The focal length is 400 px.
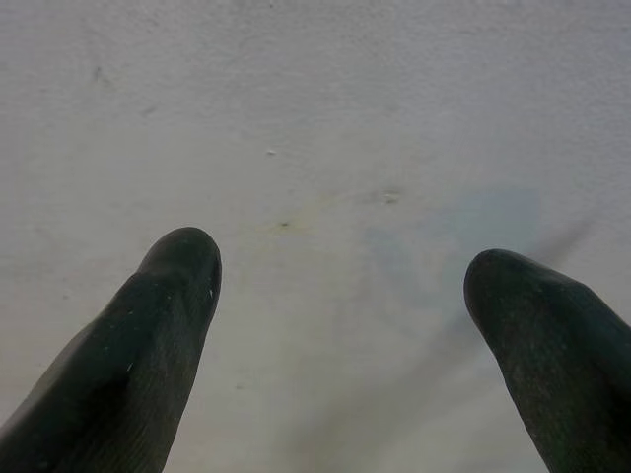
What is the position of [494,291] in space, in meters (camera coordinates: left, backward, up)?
(-0.040, -0.091, -0.012)

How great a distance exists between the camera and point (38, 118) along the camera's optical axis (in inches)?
9.82

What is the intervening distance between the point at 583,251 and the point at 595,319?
0.983 ft

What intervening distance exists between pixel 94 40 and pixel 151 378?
224 mm

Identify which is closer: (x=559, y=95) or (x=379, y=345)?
(x=559, y=95)

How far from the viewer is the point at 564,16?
20.8 cm

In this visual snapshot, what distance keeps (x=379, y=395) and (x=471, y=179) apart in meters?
0.299

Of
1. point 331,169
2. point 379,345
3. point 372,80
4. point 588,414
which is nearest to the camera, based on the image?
point 588,414

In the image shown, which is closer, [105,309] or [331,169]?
[105,309]

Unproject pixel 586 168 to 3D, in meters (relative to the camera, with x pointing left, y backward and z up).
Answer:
(-0.181, -0.266, 0.046)

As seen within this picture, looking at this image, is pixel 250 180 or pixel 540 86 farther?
pixel 250 180

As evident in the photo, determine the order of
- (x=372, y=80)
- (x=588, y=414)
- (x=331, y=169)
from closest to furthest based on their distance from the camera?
1. (x=588, y=414)
2. (x=372, y=80)
3. (x=331, y=169)

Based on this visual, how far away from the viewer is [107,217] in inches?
11.88

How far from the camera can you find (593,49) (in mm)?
218

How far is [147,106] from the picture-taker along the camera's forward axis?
0.243 metres

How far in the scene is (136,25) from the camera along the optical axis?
8.41 inches

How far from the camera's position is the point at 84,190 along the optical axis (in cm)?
28.6

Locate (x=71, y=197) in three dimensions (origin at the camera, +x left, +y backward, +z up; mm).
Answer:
(178, -290, 29)

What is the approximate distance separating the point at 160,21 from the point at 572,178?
0.904 ft

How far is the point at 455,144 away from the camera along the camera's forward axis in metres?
0.257

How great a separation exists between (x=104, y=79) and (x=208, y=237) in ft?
0.613

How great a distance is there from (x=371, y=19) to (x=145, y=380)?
0.209 metres

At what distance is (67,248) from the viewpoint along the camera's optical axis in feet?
1.069
